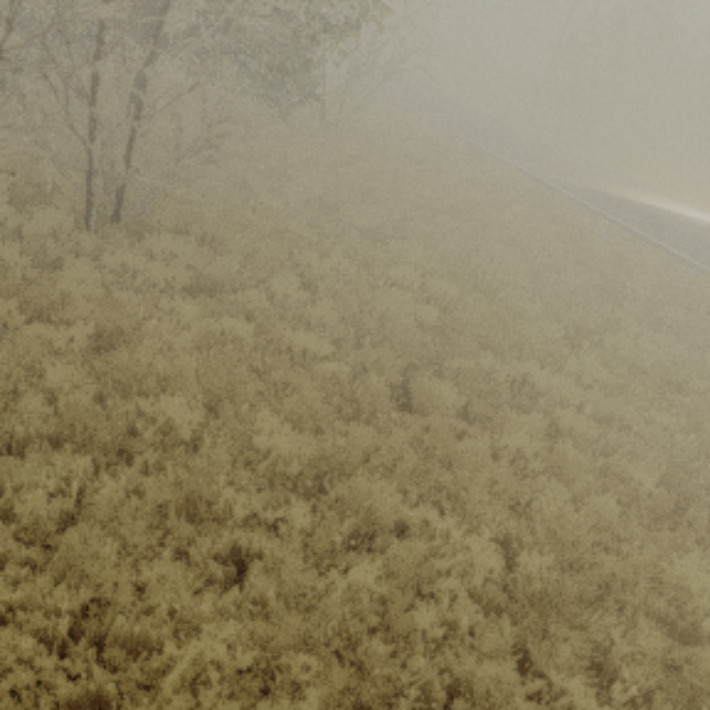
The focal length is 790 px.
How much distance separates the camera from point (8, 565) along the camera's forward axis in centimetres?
556

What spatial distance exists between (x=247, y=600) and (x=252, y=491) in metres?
1.17

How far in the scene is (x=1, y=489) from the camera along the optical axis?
6.30 meters

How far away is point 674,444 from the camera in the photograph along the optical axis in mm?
10833

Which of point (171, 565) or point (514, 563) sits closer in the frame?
point (171, 565)

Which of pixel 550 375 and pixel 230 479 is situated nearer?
pixel 230 479

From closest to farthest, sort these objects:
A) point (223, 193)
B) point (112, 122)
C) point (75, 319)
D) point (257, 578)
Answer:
point (257, 578), point (75, 319), point (223, 193), point (112, 122)

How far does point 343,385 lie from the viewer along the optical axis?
9.62 meters

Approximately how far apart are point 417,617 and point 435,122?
1266 inches

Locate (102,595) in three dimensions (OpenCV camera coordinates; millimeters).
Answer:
(-1820, 1728, 5351)

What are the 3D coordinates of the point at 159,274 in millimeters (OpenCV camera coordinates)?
(-2694, -1010, 10974)

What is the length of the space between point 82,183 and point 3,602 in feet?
31.7

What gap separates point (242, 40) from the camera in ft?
68.2

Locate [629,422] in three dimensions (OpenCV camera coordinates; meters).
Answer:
(3.63, 0.98, 10.73)

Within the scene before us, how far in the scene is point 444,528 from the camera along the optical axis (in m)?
6.95

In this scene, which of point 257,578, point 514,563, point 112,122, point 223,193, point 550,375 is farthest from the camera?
point 112,122

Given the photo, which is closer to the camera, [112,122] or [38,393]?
[38,393]

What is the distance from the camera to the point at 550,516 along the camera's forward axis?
7562 millimetres

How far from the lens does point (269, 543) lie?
6.50 meters

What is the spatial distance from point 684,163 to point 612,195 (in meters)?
18.1

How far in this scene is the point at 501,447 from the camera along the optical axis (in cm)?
884
